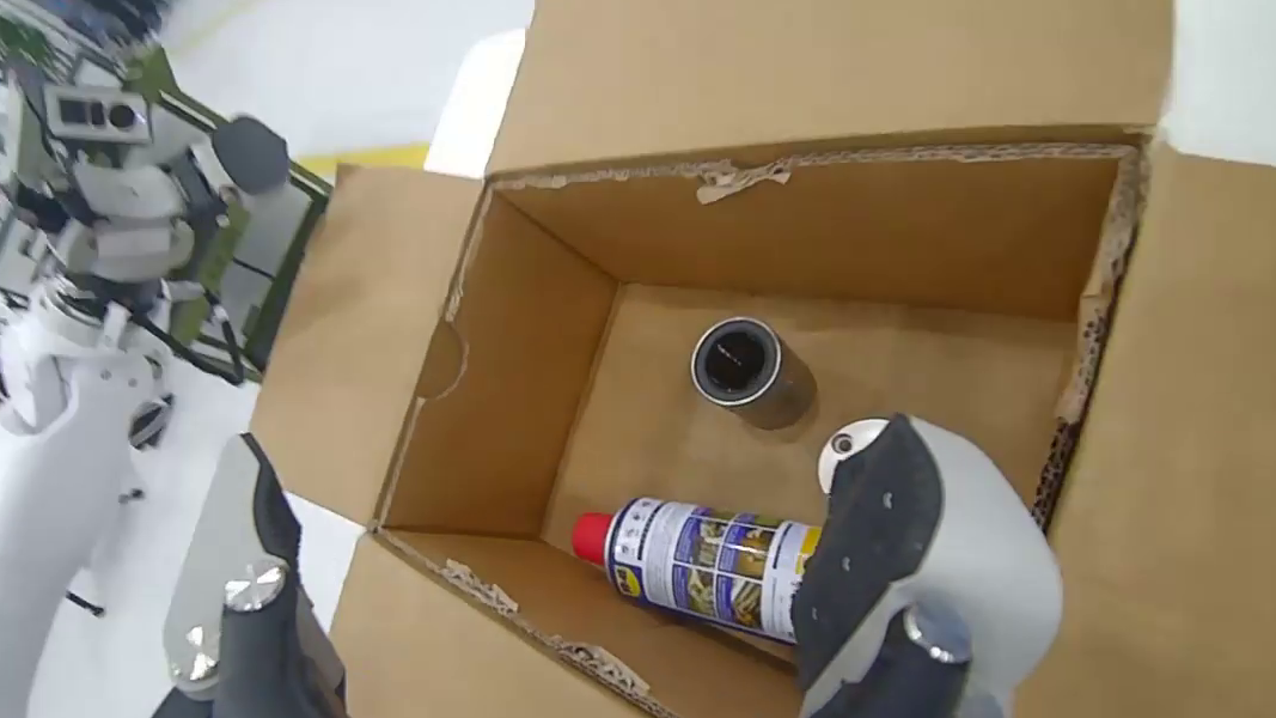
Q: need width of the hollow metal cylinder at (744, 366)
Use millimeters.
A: 48 millimeters
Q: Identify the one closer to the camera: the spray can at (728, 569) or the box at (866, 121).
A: The box
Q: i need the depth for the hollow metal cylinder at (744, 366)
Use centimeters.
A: 33.2 centimeters
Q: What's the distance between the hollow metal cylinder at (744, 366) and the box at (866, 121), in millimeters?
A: 149 millimeters
